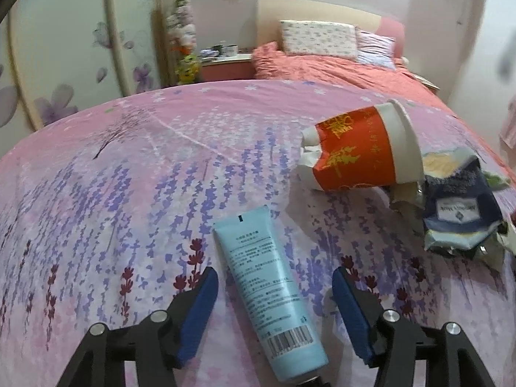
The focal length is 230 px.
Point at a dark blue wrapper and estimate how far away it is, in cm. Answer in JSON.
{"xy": [458, 213], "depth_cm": 10.3}
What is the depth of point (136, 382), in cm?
8.2
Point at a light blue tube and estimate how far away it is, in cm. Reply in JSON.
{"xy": [269, 291], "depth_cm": 10.8}
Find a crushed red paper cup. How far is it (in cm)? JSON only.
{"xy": [363, 151], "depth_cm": 12.9}
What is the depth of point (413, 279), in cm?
12.9
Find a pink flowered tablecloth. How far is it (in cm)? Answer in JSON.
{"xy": [113, 198], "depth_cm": 16.2}
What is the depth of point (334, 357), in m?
0.101
